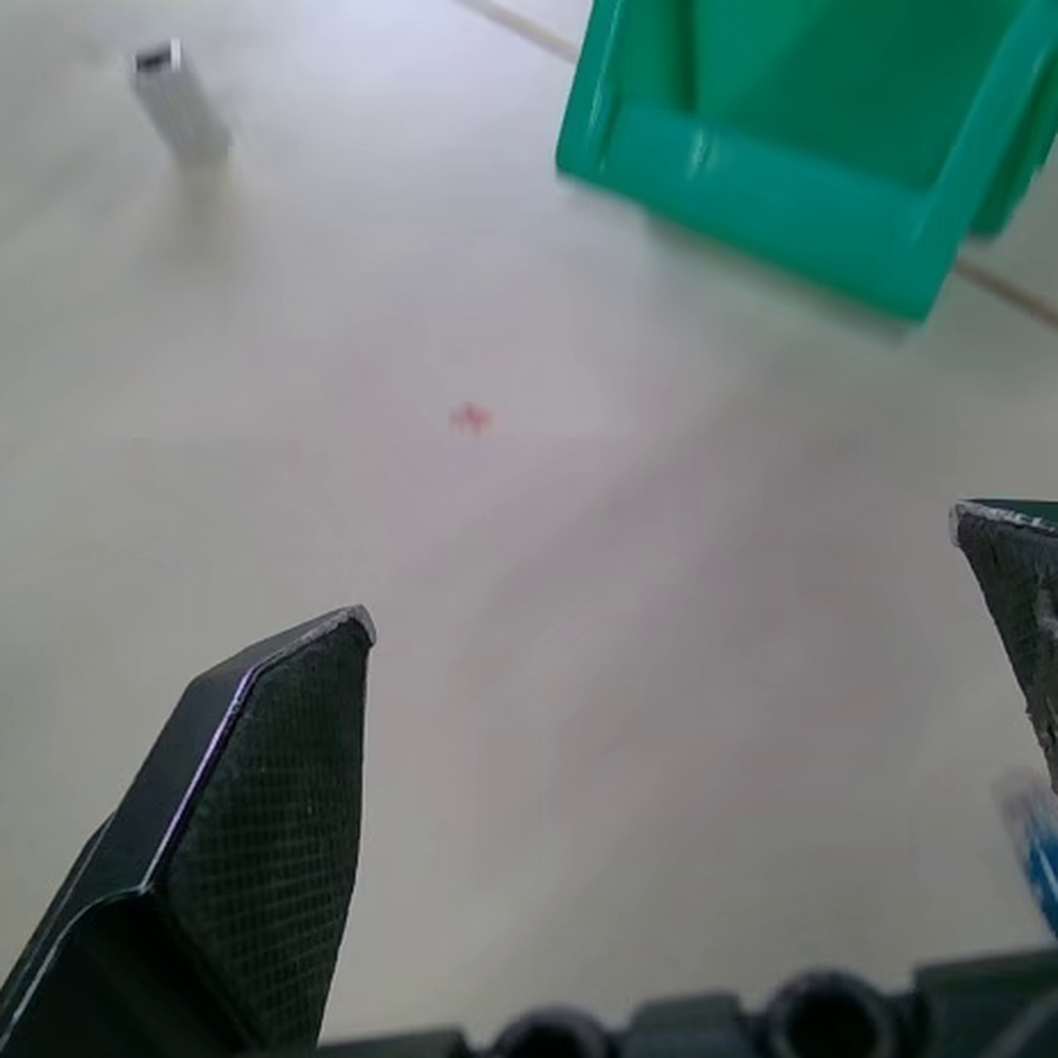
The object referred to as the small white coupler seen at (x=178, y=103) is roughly 47 mm long.
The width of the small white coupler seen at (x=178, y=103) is 21 mm.
